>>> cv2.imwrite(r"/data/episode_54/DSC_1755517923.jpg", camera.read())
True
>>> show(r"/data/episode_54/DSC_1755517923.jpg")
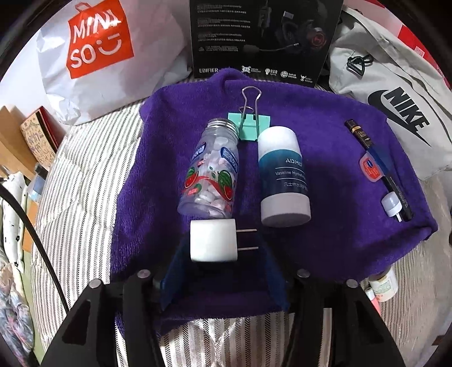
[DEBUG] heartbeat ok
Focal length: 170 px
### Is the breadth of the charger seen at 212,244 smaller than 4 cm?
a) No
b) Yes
b

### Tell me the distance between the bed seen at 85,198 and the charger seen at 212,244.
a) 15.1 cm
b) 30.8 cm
a

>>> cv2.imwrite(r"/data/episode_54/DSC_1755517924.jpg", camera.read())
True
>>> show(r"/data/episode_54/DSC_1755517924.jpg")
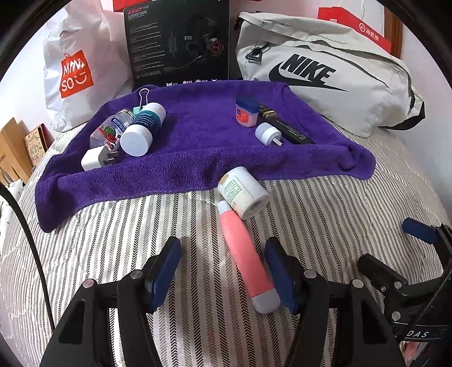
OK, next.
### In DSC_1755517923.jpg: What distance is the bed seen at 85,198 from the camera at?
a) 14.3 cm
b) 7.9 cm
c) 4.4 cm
a

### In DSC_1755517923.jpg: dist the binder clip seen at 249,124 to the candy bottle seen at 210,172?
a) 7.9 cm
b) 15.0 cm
a

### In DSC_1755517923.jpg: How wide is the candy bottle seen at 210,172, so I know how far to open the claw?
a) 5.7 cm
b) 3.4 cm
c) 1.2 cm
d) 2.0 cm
b

